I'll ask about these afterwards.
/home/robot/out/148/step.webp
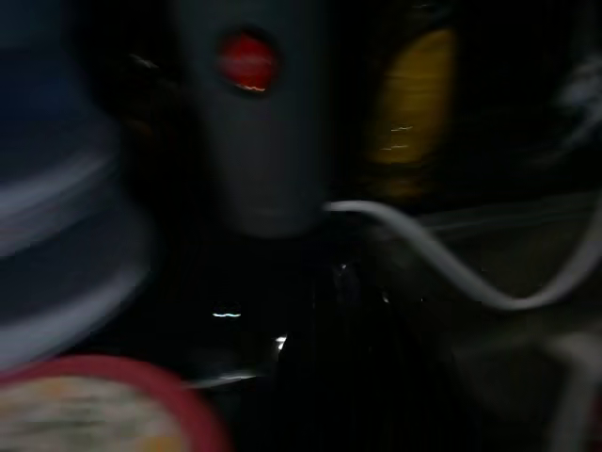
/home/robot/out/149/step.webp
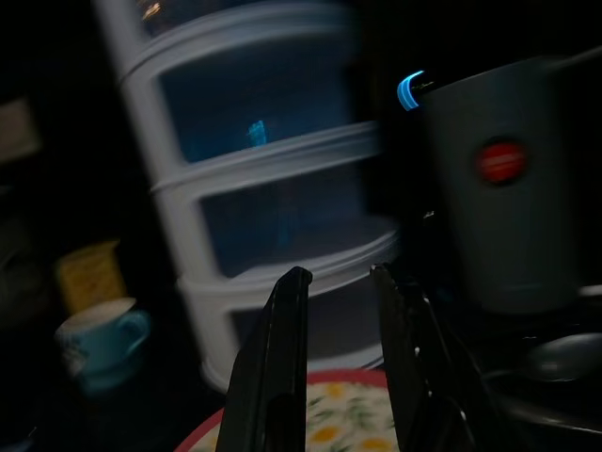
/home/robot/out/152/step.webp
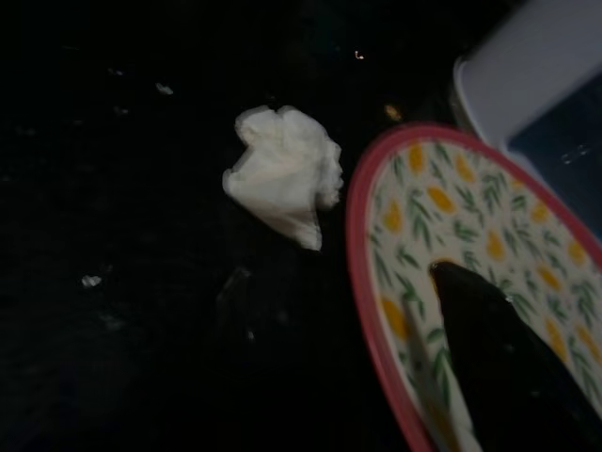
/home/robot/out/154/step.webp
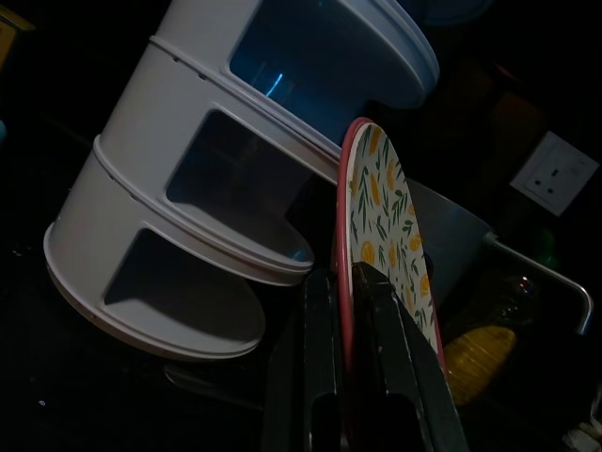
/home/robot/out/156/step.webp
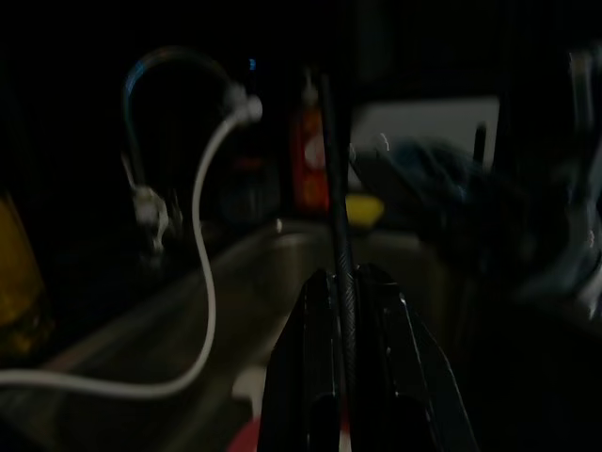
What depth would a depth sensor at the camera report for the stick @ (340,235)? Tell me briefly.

Roughly 10.3 cm.

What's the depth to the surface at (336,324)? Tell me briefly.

That's 8.1 cm.

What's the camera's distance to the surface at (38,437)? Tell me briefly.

Looks like 33.5 cm.

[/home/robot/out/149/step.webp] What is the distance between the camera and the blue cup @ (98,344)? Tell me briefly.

About 43.7 cm.

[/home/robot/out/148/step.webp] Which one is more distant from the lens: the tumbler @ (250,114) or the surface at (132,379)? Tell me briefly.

The tumbler @ (250,114) is deeper.

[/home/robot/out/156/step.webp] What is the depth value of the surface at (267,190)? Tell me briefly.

The depth is 75.2 cm.

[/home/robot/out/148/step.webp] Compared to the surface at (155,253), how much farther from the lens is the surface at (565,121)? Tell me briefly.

Just about 8.0 cm.

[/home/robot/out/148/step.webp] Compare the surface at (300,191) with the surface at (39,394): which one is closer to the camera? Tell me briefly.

The surface at (39,394) is nearer the lens.

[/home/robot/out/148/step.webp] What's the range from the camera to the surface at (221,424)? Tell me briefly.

It's 21.3 cm away.

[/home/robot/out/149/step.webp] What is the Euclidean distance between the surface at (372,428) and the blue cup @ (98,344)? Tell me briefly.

My estimate is 33.8 cm.

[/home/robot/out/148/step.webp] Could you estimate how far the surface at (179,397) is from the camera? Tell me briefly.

21.9 cm.

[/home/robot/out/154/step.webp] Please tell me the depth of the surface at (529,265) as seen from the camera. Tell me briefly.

Around 37.8 cm.

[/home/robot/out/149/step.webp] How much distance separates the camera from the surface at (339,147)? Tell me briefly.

Depth: 31.0 cm.

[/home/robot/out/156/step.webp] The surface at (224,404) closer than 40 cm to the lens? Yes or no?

No.

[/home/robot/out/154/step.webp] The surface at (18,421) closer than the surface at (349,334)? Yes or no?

No.

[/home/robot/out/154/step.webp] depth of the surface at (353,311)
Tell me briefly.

The depth is 8.5 cm.

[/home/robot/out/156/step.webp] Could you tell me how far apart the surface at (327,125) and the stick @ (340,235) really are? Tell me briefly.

It comes to 4.5 cm.

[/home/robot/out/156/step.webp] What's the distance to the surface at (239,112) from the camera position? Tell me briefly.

53.3 cm or so.

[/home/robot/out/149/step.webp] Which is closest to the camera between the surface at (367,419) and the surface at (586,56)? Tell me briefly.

It's the surface at (367,419).

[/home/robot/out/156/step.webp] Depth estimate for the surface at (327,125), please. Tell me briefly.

Roughly 12.9 cm.

